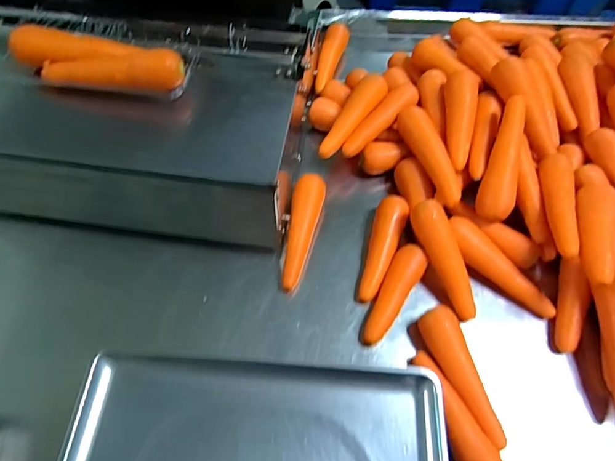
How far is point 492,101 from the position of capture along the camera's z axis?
0.627 metres

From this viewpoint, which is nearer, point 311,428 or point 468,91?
point 311,428

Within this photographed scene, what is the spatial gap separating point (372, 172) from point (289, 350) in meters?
0.304

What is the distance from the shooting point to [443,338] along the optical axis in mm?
494

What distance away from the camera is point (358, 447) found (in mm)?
374

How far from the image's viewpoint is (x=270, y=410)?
1.262 feet

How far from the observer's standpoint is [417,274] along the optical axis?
0.544m

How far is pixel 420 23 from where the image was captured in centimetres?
86.0

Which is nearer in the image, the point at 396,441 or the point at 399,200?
the point at 396,441

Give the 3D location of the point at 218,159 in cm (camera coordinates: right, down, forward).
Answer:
(-10.4, -8.2, 47.5)

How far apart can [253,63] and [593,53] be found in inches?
24.49

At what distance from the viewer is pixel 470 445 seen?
0.447 meters

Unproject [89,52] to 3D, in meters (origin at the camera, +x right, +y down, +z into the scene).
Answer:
(-0.259, -0.211, 0.482)

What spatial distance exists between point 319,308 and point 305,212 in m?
0.138

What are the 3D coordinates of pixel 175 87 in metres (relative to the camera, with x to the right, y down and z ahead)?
(-0.160, -0.174, 0.495)

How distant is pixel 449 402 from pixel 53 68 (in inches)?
24.24

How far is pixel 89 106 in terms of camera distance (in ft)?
1.662

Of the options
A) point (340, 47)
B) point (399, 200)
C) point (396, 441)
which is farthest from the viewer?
point (340, 47)

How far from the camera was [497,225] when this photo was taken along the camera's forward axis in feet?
1.895

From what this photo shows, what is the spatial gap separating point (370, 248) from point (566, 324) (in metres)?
0.266

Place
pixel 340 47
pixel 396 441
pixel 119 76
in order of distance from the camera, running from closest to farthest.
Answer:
1. pixel 396 441
2. pixel 119 76
3. pixel 340 47

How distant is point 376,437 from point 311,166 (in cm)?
44.2

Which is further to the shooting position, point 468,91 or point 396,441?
point 468,91
